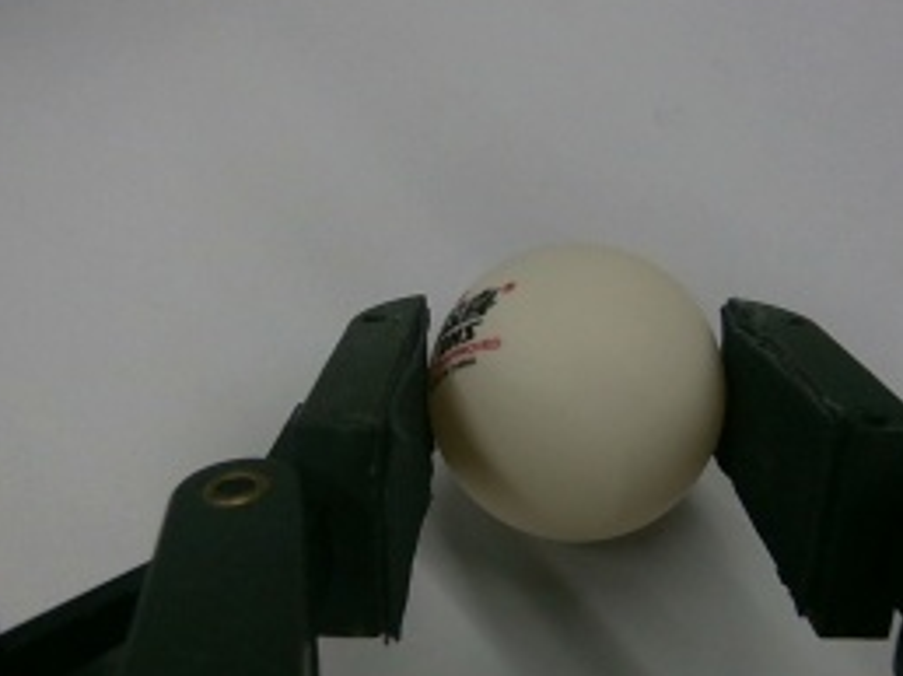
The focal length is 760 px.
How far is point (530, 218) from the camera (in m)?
0.138
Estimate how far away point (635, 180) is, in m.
0.144
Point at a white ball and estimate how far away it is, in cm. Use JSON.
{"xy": [579, 380], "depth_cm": 7.5}
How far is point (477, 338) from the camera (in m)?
0.077
